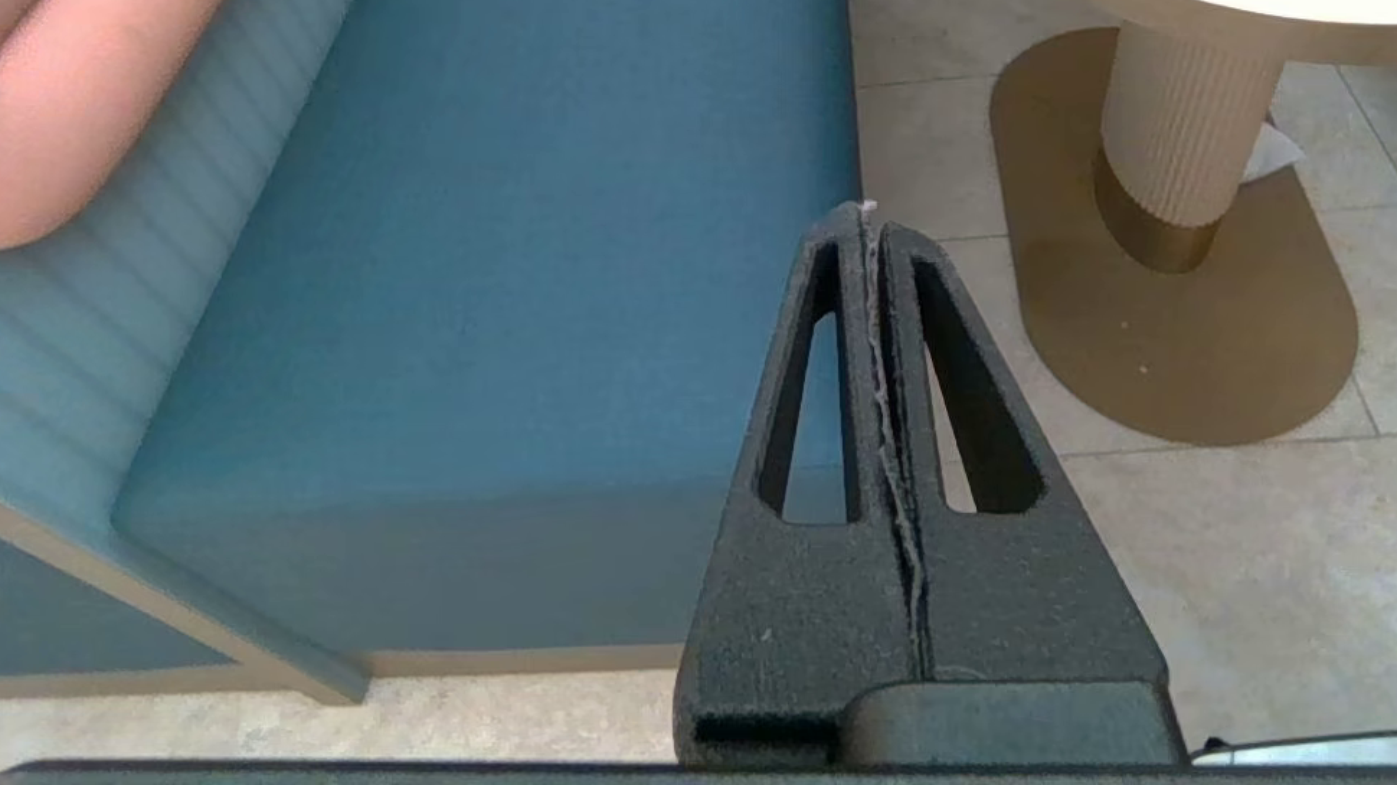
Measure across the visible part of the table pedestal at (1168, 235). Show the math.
True size ≈ 41.3 cm
Edges: (1017, 280), (1304, 195)
Size in the image = sqrt((1304 - 1017)^2 + (280 - 195)^2) = 299 px
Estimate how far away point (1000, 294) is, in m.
1.21
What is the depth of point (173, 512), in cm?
58.3
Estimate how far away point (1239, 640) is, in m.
0.92
